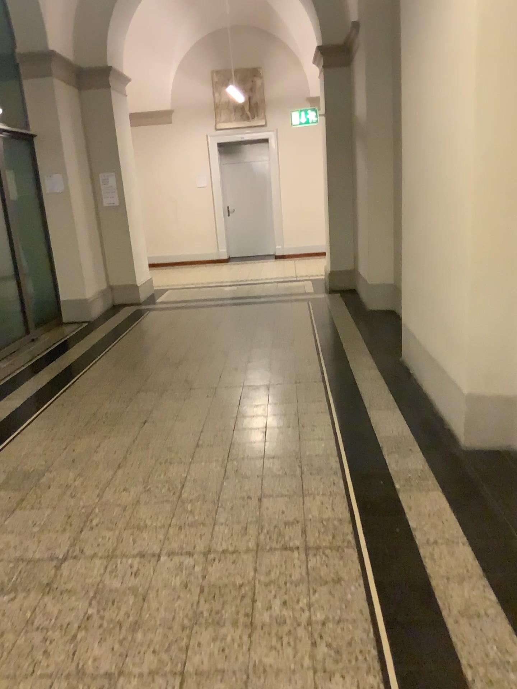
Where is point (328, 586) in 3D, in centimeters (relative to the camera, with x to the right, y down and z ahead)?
(26, 91, 209)

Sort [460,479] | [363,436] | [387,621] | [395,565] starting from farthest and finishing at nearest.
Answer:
[363,436], [460,479], [395,565], [387,621]

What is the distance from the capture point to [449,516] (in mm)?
2453

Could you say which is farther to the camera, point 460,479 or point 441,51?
point 441,51

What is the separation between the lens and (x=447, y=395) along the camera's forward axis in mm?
3393

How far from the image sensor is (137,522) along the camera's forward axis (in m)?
2.60

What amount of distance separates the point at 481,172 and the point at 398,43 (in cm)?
207

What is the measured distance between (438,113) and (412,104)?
75 centimetres

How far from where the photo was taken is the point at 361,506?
8.52 feet

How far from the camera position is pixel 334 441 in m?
3.25

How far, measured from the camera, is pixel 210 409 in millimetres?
3885

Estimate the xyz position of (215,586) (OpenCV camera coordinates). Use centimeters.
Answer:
(-16, 93, 213)

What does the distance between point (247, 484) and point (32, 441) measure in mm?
1544

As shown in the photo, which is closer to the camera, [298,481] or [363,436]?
[298,481]

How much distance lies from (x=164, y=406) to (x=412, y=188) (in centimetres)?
229

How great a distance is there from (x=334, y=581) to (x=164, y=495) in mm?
1022

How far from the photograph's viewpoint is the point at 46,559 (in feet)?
7.81

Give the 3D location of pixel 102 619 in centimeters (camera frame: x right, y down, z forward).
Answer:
(-55, 99, 201)

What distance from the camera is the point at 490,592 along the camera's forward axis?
6.59 feet

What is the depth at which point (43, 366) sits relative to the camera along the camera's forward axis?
4.99 meters

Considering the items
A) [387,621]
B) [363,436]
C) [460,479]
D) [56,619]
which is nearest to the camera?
[387,621]

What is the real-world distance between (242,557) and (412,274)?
2.57 metres

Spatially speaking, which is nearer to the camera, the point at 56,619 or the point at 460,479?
the point at 56,619
